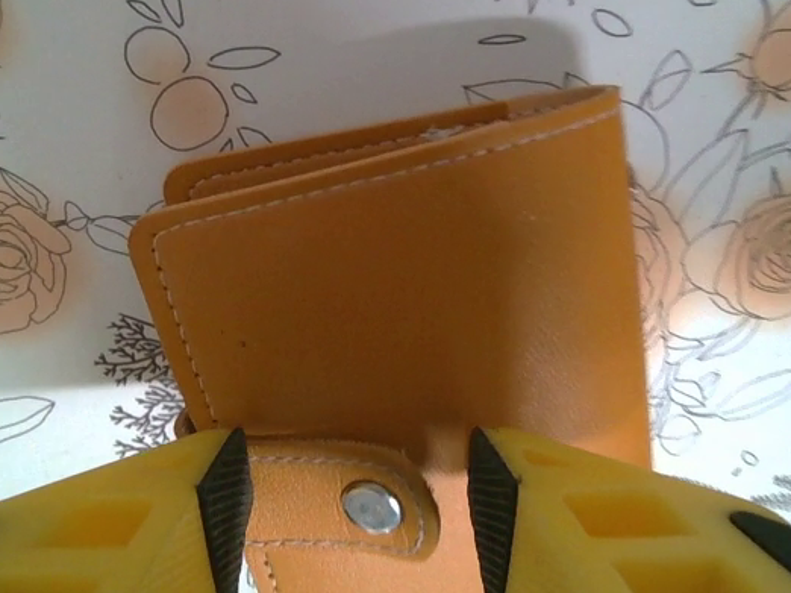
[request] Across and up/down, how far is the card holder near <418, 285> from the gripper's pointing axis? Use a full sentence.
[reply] Aligning the claw with the card holder near <418, 285> in the gripper frame takes 0.3 inches right and 1.1 inches up.
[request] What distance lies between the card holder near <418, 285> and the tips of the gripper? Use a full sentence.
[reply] The card holder near <418, 285> is located 1 inch from the end effector's fingertips.
